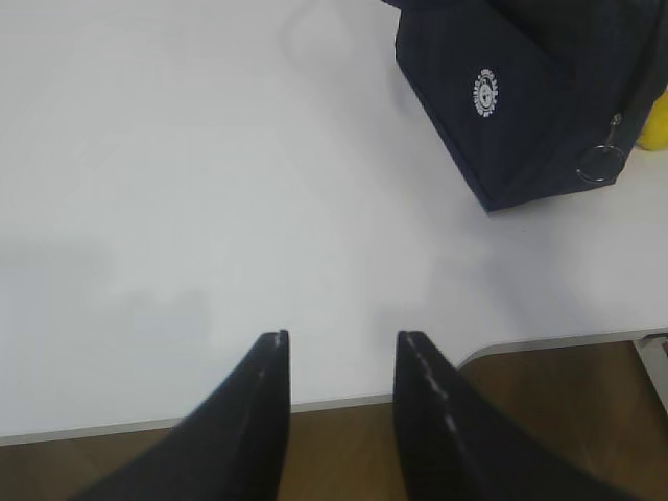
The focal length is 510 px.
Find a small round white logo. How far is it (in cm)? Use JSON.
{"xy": [482, 93], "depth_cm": 36.1}
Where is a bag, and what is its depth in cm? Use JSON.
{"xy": [532, 104], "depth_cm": 32.0}
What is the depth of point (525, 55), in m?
0.314
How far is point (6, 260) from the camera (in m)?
0.363
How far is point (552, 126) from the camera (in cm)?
31.7
